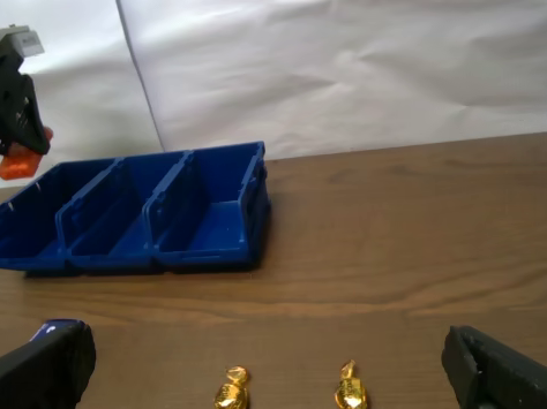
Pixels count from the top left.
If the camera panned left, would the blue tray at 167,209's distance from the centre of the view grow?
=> no
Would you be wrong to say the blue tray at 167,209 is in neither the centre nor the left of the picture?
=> yes
